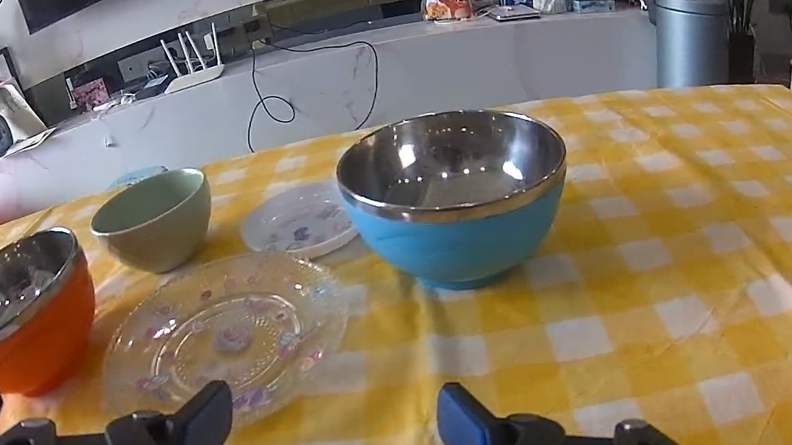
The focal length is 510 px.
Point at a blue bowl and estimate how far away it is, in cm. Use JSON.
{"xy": [454, 215], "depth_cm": 22.2}
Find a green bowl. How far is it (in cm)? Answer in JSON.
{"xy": [156, 221], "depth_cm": 33.0}
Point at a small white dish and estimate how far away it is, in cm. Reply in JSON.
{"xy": [303, 221], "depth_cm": 38.0}
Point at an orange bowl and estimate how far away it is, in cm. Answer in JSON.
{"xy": [16, 322], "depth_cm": 23.8}
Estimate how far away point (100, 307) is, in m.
0.358
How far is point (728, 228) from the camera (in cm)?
26.0
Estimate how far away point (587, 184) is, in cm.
34.0
